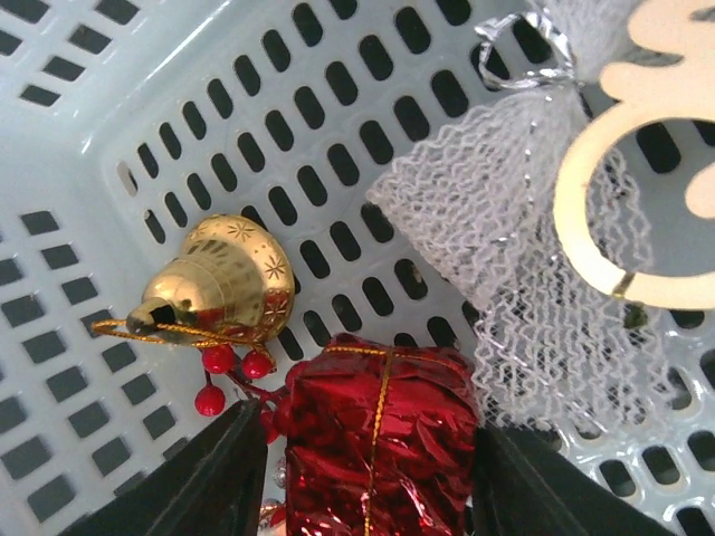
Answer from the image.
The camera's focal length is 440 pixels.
**Question:** distance from camera to point <385, 463> in cm? Just the number.
**Answer:** 8.3

**Question:** Depth-wise, how much farther is point <113, 210> than point <461, 312> in cm? Just the number.
**Answer:** 2.2

**Question:** distance from camera to point <344, 202> in cm? Just the number.
**Answer:** 10.6

**Question:** Straight-line distance, point <536, 214> to point <202, 137> in cm? Just the number.
**Answer:** 8.4

**Question:** Compute the norm of the vector from point <385, 463> to point <578, 409>. [cm] Just the number.
**Answer:** 4.8

